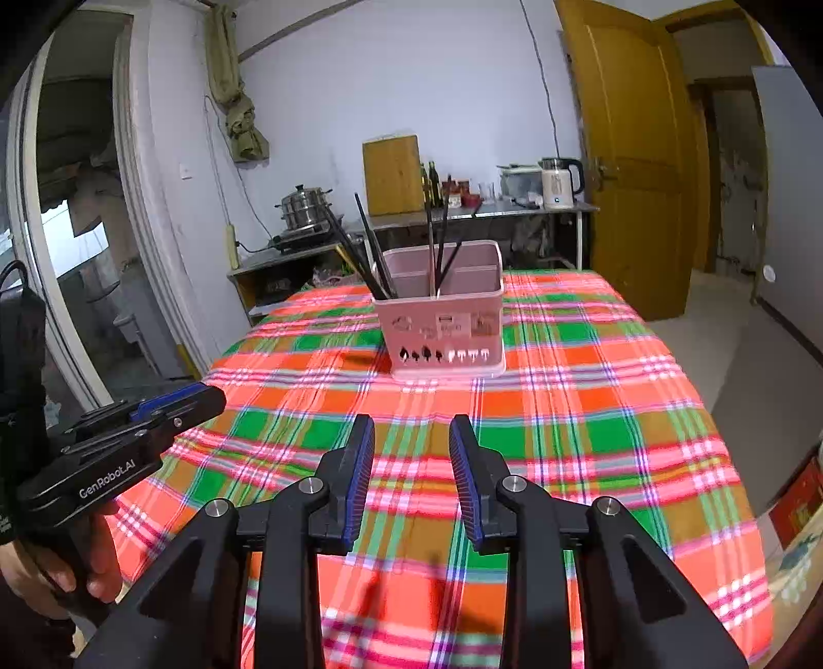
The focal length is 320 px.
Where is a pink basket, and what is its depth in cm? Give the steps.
Pixel: (447, 335)
Edges: (377, 313), (501, 307)
Span in the image = sqrt((501 - 377)**2 + (313 - 307)**2) = 124 px
Physical span ~ 14.1 cm
Distance from the camera = focal length * physical span / span in the image = 320 * 14.1 / 124 = 36.4 cm
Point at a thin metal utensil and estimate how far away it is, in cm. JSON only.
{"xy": [384, 273], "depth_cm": 38.3}
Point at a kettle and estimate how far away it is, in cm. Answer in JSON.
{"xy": [558, 191], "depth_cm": 119.2}
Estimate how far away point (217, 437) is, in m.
0.358
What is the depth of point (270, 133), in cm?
146.8
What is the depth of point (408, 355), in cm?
39.4
